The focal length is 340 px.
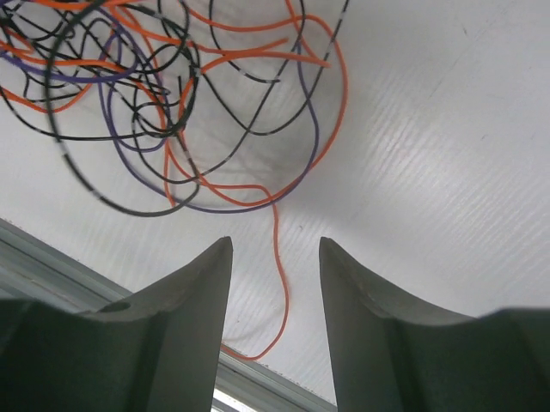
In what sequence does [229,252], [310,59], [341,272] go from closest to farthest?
[341,272]
[229,252]
[310,59]

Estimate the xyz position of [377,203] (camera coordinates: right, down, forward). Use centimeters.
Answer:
(5.3, -0.2, 19.0)

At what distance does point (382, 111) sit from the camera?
173 millimetres

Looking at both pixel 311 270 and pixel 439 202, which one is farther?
pixel 311 270

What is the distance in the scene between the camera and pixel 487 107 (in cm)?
16.8

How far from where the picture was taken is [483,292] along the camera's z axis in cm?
20.2

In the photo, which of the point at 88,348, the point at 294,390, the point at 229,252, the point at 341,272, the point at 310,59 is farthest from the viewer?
the point at 294,390

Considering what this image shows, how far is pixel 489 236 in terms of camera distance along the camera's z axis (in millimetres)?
190

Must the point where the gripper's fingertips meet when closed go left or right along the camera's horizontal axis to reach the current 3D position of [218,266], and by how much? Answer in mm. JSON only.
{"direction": "left", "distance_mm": 21}

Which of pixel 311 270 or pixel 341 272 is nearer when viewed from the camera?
pixel 341 272

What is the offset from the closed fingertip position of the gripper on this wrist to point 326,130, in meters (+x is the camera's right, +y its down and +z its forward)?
(0.025, -0.058, 0.030)

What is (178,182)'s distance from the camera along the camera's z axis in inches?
7.79

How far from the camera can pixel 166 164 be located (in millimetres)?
195

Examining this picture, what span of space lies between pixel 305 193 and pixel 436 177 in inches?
2.76

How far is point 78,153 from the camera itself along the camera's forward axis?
19.8 centimetres

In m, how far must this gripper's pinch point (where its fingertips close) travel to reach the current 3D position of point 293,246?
0.055

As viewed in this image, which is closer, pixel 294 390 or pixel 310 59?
pixel 310 59

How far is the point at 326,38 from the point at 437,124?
0.070 meters

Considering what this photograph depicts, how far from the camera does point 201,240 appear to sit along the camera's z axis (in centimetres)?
20.9

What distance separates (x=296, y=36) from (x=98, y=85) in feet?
0.361

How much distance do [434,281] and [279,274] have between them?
92 mm

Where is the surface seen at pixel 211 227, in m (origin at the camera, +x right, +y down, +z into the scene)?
(-0.043, 0.012, 0.205)

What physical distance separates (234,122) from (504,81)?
0.439 feet

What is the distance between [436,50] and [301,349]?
0.635 ft

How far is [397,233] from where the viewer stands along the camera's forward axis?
19.4 centimetres

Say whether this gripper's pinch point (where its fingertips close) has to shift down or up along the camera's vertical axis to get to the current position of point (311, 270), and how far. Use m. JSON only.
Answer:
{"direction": "down", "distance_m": 0.021}

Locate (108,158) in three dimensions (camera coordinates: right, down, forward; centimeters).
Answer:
(-10.2, -2.9, 19.7)
